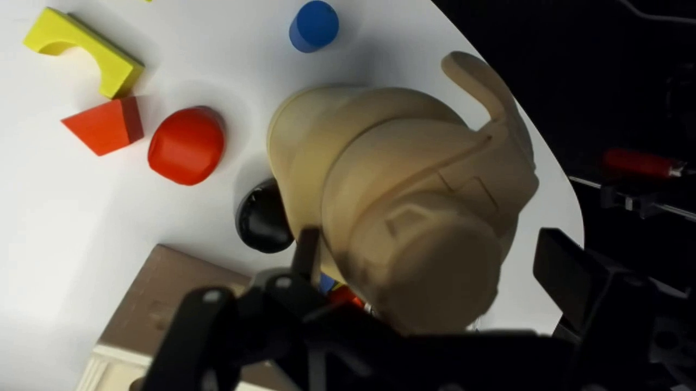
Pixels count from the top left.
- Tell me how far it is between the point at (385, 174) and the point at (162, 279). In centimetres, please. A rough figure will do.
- 23 centimetres
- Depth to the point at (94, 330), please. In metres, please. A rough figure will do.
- 0.35 metres
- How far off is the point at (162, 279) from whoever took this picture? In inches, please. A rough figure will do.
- 12 inches
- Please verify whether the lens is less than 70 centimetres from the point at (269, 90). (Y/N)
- Y
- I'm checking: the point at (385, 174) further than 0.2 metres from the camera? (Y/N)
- N
